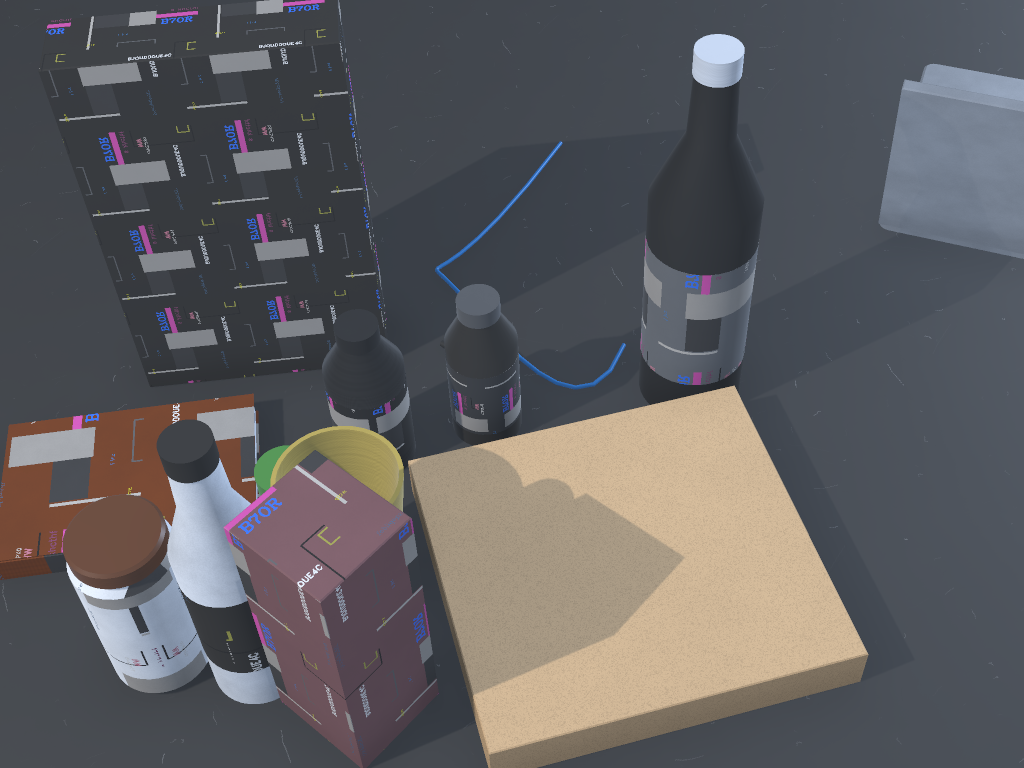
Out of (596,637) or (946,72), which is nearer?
(596,637)

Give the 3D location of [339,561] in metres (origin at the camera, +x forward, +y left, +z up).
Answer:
(0.729, 0.090, -0.093)

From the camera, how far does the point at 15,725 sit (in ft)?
2.911

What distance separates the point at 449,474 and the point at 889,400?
0.336 metres

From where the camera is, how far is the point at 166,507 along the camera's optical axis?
0.971m

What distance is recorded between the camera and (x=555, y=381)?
3.468 feet

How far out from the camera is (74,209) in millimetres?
1212

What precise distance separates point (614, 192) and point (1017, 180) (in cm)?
33.4

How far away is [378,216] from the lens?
3.910 ft

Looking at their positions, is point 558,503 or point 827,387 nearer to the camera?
point 558,503

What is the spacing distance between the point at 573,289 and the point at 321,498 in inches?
16.65

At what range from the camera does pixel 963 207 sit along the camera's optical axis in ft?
3.559

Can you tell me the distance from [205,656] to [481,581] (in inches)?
7.26

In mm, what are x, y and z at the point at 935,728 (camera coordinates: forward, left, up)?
(863, -262, -213)

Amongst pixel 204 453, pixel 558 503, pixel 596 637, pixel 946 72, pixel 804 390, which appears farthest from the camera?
pixel 946 72

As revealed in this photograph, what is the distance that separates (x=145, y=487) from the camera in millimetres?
983

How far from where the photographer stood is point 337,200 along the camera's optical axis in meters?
0.952
